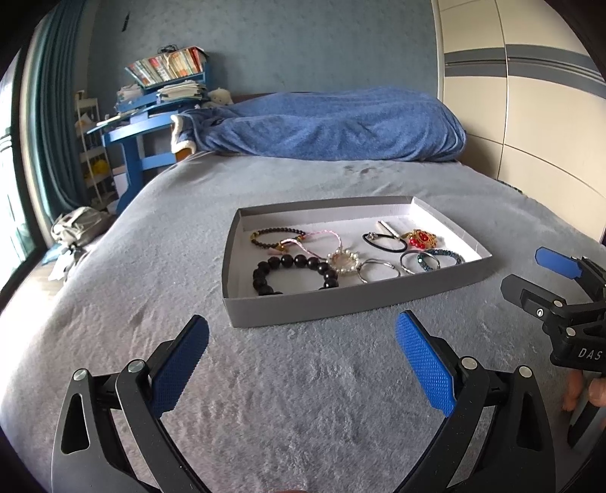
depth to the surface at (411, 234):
30.3 cm
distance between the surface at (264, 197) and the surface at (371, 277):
31.0 cm
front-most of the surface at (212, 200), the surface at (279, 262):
The surface at (279, 262)
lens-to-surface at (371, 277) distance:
24.1 cm
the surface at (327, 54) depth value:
127.6 cm
